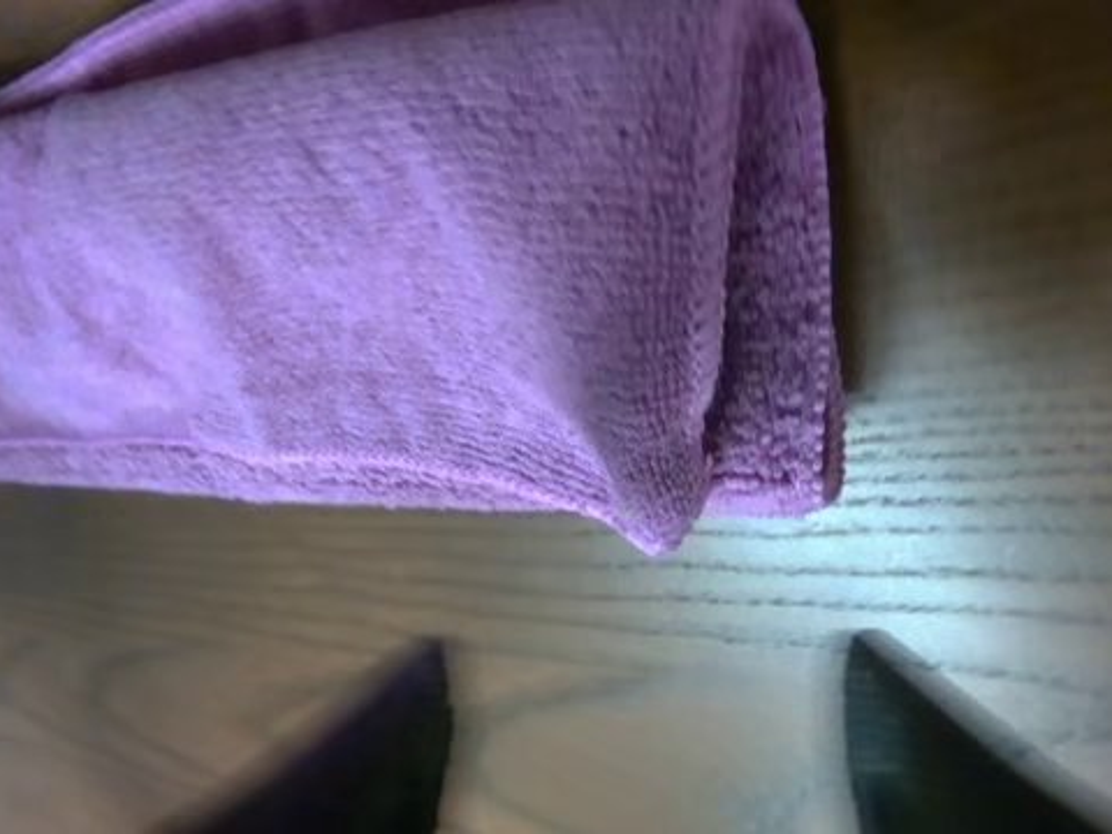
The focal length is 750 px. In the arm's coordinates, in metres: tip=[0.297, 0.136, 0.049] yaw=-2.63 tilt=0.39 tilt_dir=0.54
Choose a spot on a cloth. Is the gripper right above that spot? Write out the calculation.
Cloth: pixel (353, 251)
Where the gripper would land: (760, 468)
Offset right in the image ≈ -0.063 m
Offset up in the image ≈ 0.043 m
Image right, in the arm's axes = (cos(yaw), sin(yaw)) = (cos(-2.63), sin(-2.63)) = (-0.872, -0.490)
Image up, in the arm's axes = (-sin(yaw), cos(yaw)) = (0.490, -0.872)
Move = offset right * image right + offset up * image up = -0.063 * (-0.872, -0.490) + 0.043 * (0.490, -0.872) = (0.076, -0.007) m
Goal = tip + move = (0.297, 0.136) + (0.076, -0.007) = (0.373, 0.129) m
Length of the move = sqrt(0.076^2 + (-0.007)^2) = 0.076 m
Lined up (within 0.02 m)? 0.076 >= 0.02, so no
